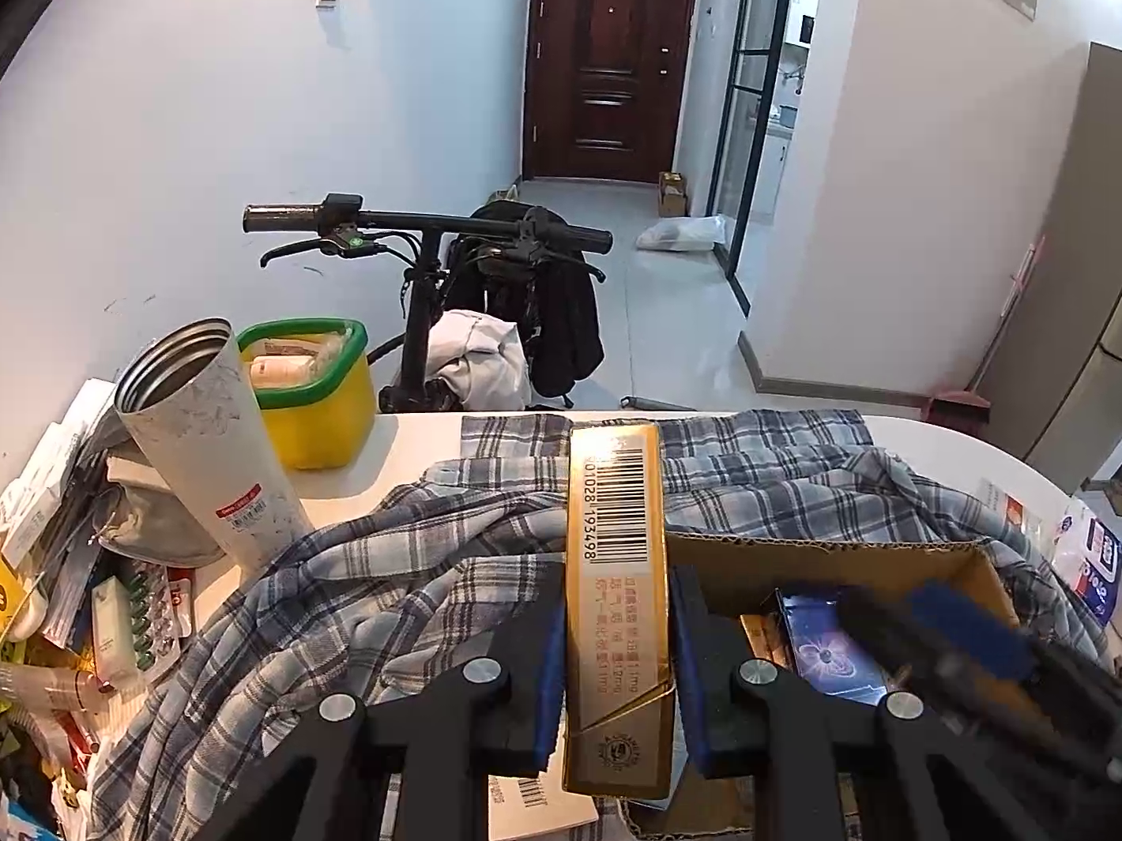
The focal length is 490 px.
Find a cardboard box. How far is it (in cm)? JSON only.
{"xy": [619, 695], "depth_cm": 9.4}
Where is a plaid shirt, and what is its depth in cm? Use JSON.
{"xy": [368, 606], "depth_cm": 24.8}
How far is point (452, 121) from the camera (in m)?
1.593
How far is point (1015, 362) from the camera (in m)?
1.328
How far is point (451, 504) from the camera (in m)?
0.312
